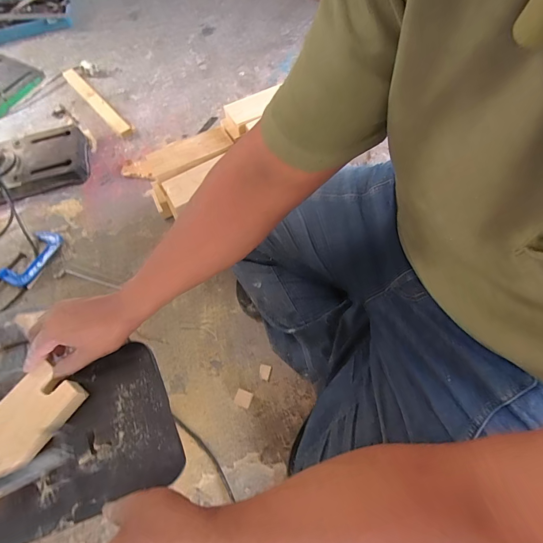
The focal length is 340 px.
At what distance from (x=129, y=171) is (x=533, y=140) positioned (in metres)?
0.85

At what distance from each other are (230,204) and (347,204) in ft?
0.72

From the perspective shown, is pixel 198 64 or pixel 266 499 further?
pixel 198 64

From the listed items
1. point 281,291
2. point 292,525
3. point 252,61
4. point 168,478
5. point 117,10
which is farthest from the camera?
point 117,10

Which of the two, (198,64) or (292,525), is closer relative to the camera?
(292,525)

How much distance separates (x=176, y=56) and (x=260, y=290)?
883 mm

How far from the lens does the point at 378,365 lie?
0.39m

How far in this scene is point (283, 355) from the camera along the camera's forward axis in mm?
625

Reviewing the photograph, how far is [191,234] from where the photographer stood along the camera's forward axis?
0.37 meters

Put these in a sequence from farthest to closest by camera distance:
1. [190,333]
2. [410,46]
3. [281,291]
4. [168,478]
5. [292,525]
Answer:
[190,333] → [281,291] → [168,478] → [292,525] → [410,46]

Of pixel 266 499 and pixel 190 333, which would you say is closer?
pixel 266 499

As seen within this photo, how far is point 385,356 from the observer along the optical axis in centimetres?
39.2

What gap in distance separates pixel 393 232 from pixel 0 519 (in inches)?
22.96

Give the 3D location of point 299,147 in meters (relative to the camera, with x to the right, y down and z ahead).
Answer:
(0.024, -0.107, 0.291)

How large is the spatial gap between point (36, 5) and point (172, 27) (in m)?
0.54

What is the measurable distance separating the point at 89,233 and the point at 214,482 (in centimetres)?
59.4

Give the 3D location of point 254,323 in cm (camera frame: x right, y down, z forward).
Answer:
(-3.3, 10.1, 66.3)

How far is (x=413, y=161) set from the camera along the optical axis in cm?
26.4

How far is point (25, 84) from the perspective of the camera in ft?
2.52

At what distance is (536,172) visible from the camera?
7.69 inches

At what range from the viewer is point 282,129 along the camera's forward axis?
0.29 m

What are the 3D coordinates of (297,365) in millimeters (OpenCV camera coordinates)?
(47, 169, 611)

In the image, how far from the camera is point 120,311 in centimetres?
41.4
